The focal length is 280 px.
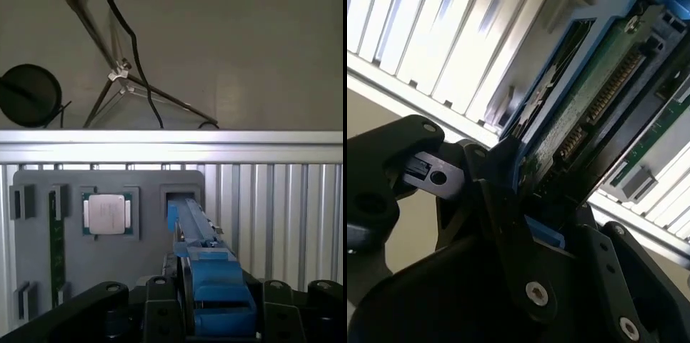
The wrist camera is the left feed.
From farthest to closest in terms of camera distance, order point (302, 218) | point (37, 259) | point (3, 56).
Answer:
point (3, 56)
point (302, 218)
point (37, 259)

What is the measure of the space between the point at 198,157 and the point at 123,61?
0.541 metres

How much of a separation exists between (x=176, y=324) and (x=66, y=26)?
4.194ft

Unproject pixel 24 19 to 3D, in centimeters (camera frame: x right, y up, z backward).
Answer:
(-57.8, 59.8, -111.3)

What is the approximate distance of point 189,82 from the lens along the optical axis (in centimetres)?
114.2

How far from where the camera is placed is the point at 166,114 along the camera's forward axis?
1122 mm

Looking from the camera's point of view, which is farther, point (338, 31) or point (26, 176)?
point (338, 31)

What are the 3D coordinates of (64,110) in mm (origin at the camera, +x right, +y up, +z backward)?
(-420, 240, -1115)

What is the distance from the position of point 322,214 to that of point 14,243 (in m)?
0.353

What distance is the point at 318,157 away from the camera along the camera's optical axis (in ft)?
1.095

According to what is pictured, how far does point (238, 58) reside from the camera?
1.153m

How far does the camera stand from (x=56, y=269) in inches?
11.60

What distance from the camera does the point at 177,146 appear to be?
321 millimetres

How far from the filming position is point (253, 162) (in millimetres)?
329

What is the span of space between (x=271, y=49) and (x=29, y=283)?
1.202 m

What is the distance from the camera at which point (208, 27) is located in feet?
3.771

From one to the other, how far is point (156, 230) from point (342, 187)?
0.225m

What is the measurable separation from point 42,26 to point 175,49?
52.9 centimetres

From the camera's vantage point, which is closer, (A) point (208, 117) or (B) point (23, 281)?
(B) point (23, 281)

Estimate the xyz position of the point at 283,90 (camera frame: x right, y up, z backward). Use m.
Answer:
(0.460, 0.334, -1.161)

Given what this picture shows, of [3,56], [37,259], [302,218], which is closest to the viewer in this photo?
[37,259]

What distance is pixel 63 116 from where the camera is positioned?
1117 millimetres
